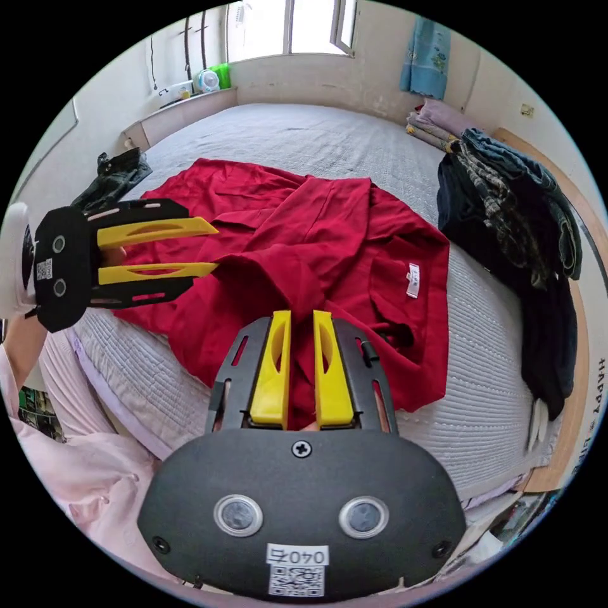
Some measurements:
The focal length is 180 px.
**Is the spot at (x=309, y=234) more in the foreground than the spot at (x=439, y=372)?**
no

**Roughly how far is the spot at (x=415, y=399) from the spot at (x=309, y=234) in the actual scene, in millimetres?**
257 millimeters

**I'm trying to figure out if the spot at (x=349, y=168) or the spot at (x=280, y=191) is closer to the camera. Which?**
the spot at (x=280, y=191)

